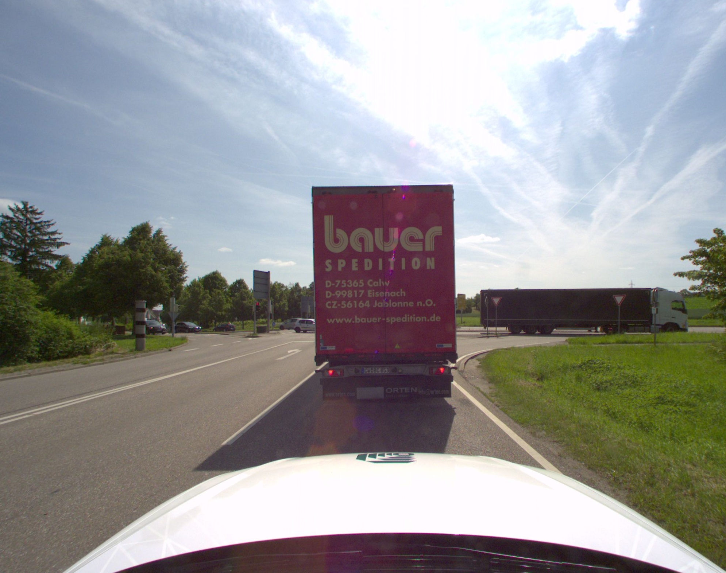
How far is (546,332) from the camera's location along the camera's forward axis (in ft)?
99.0

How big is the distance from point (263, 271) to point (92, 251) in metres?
14.8

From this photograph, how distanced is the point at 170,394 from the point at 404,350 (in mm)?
5101

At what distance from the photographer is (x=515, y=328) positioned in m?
31.0

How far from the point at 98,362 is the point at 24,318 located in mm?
4800

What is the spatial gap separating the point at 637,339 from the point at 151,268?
1422 inches

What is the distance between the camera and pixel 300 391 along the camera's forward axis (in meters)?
7.50

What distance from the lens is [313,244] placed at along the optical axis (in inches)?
251

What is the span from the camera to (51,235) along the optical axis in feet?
175

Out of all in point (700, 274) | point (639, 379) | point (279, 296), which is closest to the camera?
point (639, 379)

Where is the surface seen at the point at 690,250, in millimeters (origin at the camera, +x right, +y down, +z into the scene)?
(11316, -1226, 11774)

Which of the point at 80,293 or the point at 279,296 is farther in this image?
the point at 279,296

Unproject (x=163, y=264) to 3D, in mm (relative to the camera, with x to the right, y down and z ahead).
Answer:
(-17469, -1818, 32500)

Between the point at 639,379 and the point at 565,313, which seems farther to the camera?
the point at 565,313

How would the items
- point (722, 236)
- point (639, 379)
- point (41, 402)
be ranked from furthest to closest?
point (722, 236)
point (639, 379)
point (41, 402)

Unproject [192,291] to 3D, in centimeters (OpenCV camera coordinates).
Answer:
(-3672, 130, 7917)

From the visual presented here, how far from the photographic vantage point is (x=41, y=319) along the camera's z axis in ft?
55.6

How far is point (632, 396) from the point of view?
7.19 m

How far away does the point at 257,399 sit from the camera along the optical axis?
678 centimetres

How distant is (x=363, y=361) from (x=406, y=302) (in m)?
2.61

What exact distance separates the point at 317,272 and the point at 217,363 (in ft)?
26.3

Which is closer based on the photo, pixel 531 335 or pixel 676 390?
pixel 676 390

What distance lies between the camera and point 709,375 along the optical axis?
27.4ft
